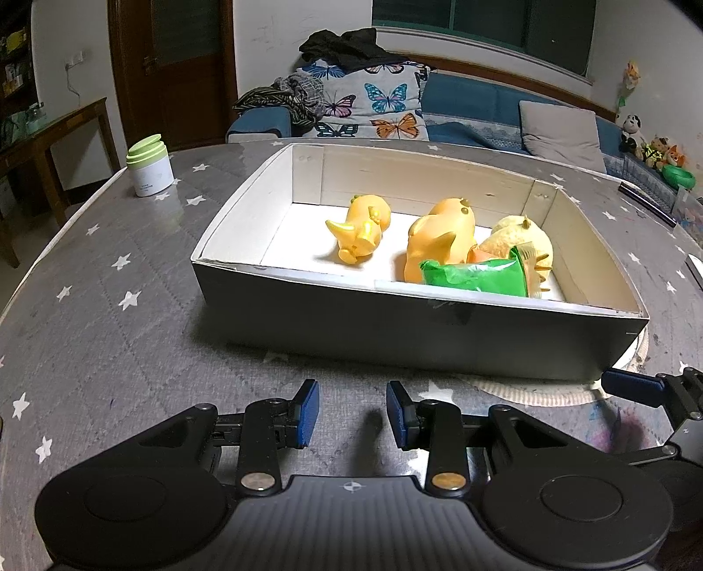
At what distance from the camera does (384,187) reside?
302 mm

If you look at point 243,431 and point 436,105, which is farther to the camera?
point 436,105

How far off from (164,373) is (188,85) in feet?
7.29

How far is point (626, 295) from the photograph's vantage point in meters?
0.17

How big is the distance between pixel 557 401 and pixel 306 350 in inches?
6.70

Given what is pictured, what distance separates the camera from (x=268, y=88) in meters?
1.18

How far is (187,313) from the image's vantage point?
0.742 ft

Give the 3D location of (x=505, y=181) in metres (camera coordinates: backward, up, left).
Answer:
(-0.277, 0.126, -0.148)

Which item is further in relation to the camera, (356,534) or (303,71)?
(303,71)

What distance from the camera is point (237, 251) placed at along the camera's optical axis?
0.680ft

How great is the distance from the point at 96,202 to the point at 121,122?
6.297 feet

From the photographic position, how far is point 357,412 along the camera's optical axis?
18.0 centimetres

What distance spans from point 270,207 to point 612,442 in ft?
1.06

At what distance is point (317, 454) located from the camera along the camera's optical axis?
0.529 ft

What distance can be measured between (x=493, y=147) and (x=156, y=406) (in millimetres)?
1857

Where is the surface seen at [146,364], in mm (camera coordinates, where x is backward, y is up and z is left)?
(-192, -38, 144)

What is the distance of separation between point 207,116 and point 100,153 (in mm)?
856

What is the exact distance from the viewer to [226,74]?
143.9 cm

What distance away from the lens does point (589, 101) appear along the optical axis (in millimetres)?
1685

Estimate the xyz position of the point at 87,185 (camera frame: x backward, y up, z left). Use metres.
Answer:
(-1.737, 0.950, 2.039)

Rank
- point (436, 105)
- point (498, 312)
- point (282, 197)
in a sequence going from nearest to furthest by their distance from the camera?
point (498, 312)
point (282, 197)
point (436, 105)

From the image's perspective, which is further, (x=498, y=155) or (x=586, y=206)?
(x=498, y=155)

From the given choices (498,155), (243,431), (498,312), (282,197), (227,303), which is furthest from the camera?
(498,155)
